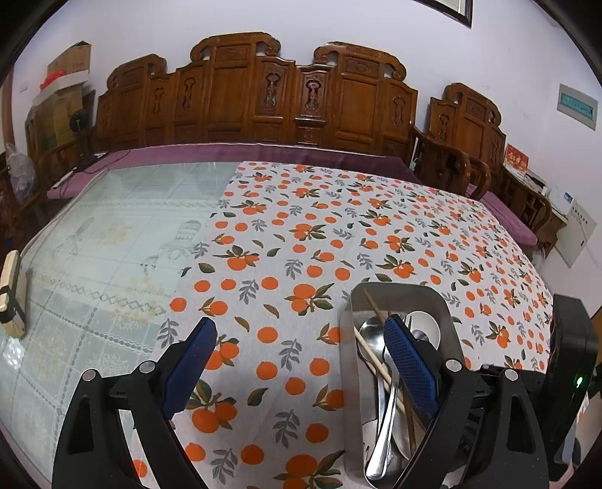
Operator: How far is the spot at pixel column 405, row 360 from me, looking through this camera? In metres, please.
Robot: Depth: 0.089 m.
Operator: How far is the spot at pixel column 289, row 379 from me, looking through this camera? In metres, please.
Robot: Depth: 0.207 m.
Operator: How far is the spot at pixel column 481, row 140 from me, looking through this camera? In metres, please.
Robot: Depth: 1.043 m.
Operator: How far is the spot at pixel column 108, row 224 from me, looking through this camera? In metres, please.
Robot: Depth: 0.357 m.
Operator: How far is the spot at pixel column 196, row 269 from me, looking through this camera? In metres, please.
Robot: Depth: 0.296 m.
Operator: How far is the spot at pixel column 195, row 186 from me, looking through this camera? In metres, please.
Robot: Depth: 0.475 m.
